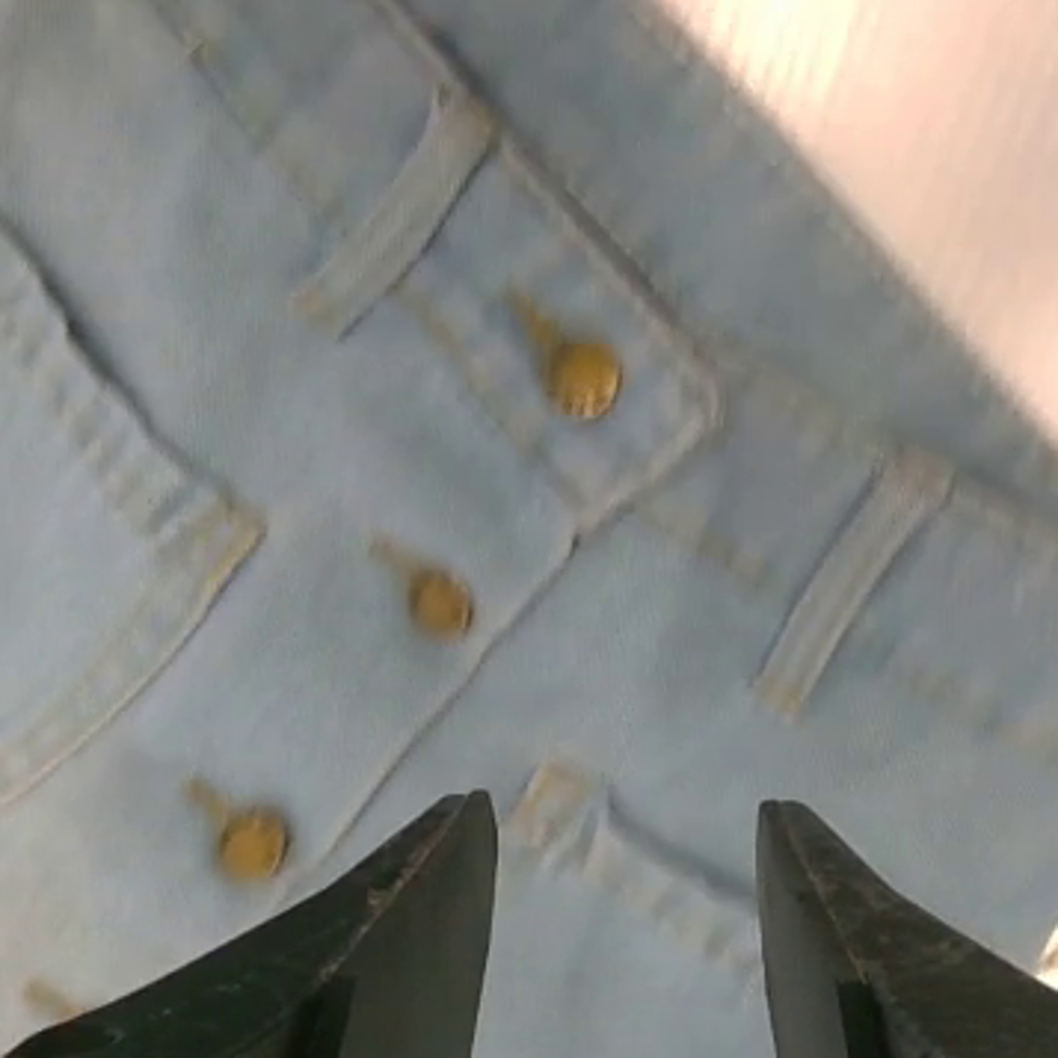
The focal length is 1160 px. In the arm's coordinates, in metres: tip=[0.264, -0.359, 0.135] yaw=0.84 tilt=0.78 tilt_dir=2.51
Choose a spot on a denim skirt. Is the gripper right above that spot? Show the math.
Denim skirt: pixel (66, 499)
Spot straight below the gripper: (688, 705)
Gap right in the image ≈ -0.145 m
Gap up in the image ≈ 0.048 m
Image right, in the arm's axes = (cos(yaw), sin(yaw)) = (cos(0.84), sin(0.84)) = (0.667, 0.745)
Image up, in the arm's axes = (-sin(yaw), cos(yaw)) = (-0.745, 0.667)
Move = gap right * image right + gap up * image up = -0.145 * (0.667, 0.745) + 0.048 * (-0.745, 0.667) = (-0.132, -0.076) m
New position = tip + move = (0.264, -0.359) + (-0.132, -0.076) = (0.132, -0.435) m
Length of the move = sqrt((-0.132)^2 + (-0.076)^2) = 0.152 m
Lined up (within 0.02 m)? 0.152 >= 0.02, so no
